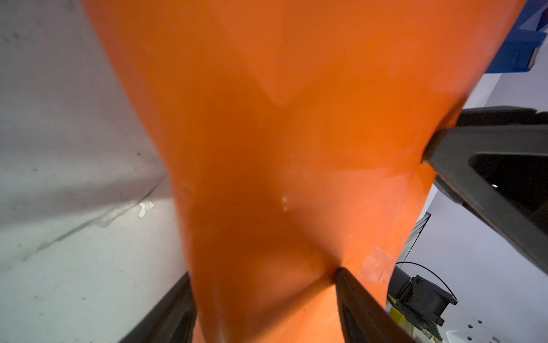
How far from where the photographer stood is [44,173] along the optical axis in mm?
78

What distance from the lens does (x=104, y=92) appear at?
7.8 centimetres

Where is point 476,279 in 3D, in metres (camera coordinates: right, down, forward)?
(0.639, 0.314, 0.591)

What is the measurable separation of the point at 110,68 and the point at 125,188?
0.052m

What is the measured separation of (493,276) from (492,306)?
10.0 cm

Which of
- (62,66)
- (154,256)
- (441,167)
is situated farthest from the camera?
(154,256)

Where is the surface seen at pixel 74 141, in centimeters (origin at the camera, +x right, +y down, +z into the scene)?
(-8.1, -1.1, 7.9)

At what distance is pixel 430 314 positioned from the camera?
0.382 meters

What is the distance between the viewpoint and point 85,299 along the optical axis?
0.108m

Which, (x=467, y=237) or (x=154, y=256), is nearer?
(x=154, y=256)

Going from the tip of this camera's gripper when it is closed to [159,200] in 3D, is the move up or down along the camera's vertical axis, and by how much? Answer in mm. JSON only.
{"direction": "up", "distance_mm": 34}

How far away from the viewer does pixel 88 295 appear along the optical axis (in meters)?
0.109

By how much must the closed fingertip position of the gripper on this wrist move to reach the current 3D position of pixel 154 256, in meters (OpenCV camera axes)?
(-0.073, 0.001, 0.027)

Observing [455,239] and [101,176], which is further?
[455,239]

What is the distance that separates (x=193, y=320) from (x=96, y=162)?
0.261ft

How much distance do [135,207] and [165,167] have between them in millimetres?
26

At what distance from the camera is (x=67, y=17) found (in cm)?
6.6

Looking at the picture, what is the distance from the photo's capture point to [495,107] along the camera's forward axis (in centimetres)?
9.2

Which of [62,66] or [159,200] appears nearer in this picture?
[62,66]

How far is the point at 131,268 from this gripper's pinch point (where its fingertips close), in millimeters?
87

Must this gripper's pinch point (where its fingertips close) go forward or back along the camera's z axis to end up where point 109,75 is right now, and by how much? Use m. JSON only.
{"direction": "back", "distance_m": 0.018}

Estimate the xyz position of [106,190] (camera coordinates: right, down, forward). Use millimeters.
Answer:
(-79, 9, 93)

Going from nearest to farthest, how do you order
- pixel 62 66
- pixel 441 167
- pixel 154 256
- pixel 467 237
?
pixel 62 66, pixel 441 167, pixel 154 256, pixel 467 237

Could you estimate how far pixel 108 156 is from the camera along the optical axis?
0.088 m

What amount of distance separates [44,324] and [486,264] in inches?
35.58

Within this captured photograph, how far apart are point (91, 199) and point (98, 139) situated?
2.9 cm

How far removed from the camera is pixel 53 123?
74 millimetres
